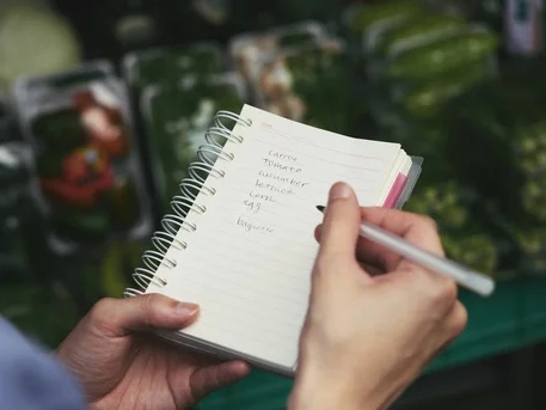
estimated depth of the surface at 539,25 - 143 cm.
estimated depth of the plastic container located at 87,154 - 130 cm.
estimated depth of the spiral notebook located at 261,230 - 84 cm.
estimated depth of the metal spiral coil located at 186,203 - 86 cm.
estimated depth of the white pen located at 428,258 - 77 cm.
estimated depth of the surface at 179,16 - 148 cm.
